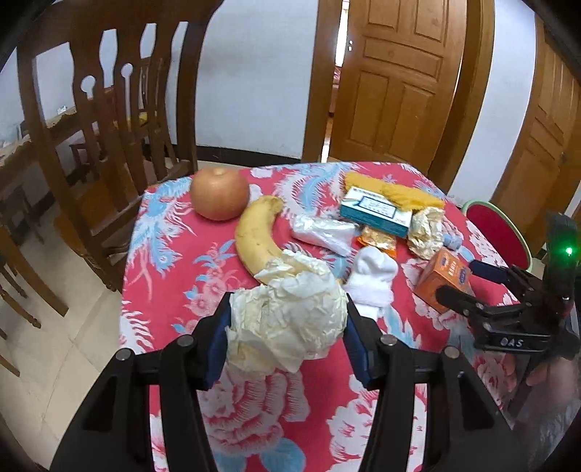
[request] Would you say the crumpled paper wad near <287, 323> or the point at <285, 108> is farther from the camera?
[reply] the point at <285, 108>
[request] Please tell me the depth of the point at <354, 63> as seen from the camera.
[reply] 1119mm
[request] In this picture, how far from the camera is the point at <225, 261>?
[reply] 233mm
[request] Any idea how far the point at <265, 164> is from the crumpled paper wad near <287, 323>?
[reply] 1478mm
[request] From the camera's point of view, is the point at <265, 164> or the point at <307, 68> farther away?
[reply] the point at <265, 164>
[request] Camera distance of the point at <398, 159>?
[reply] 1395mm
